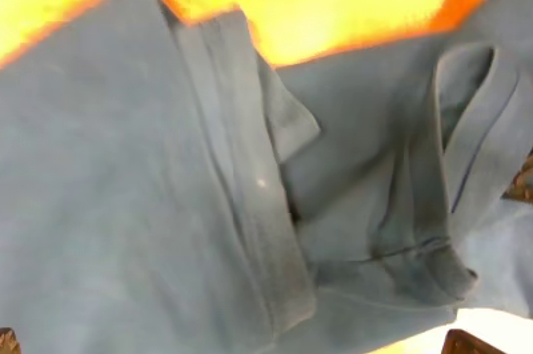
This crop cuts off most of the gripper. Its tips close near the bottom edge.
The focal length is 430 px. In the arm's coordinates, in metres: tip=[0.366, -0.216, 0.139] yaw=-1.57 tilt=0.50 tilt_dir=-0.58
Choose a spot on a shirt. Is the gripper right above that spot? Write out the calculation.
Shirt: pixel (141, 238)
Going straight down, the gripper lands at: (152, 247)
Offset right in the image ≈ -0.006 m
Offset up in the image ≈ 0.005 m
Image right, in the arm's axes = (cos(yaw), sin(yaw)) = (cos(-1.57), sin(-1.57)) = (0.001, -1.000)
Image up, in the arm's axes = (-sin(yaw), cos(yaw)) = (1.000, 0.001)
Move = offset right · image right + offset up · image up = -0.006 · (0.001, -1.000) + 0.005 · (1.000, 0.001) = (0.005, 0.006) m
Goal = tip + move = (0.366, -0.216) + (0.005, 0.006) = (0.371, -0.210) m
Distance to move = √(0.005² + 0.006²) = 0.008 m
Lined up (within 0.02 m)? 0.008 < 0.02, so yes
